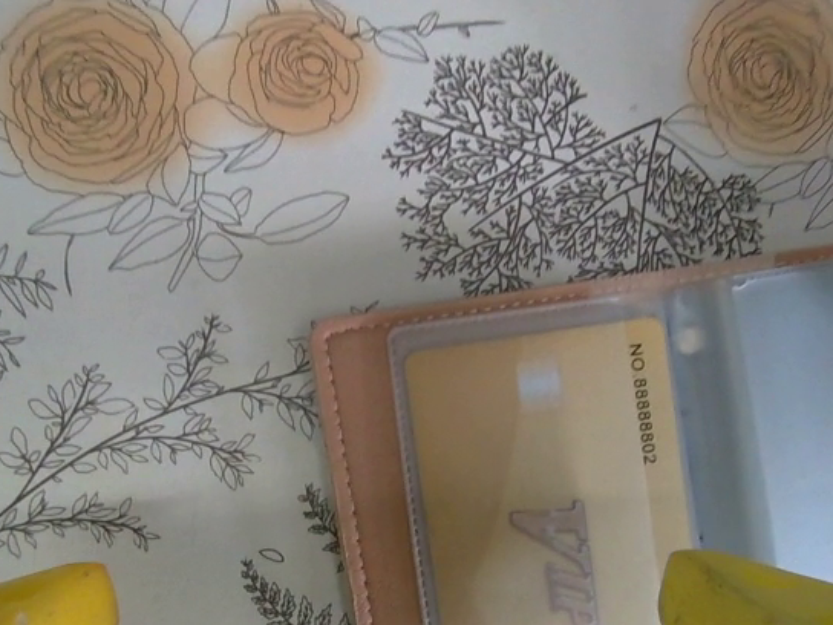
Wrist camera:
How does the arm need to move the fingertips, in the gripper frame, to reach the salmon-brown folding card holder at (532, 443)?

3.0 centimeters right, 0.5 centimeters up, 3.3 centimeters forward

